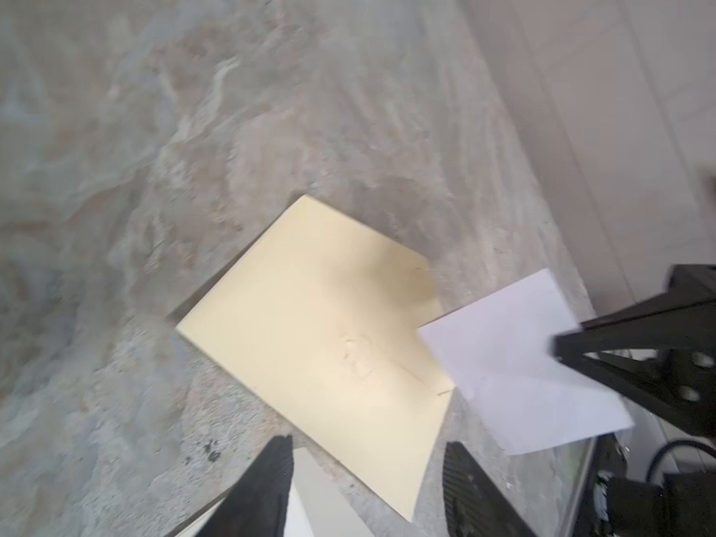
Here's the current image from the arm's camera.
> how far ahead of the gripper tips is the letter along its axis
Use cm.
9.7
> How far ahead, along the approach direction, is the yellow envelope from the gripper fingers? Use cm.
13.7
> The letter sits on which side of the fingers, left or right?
right
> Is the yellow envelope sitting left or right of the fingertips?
left
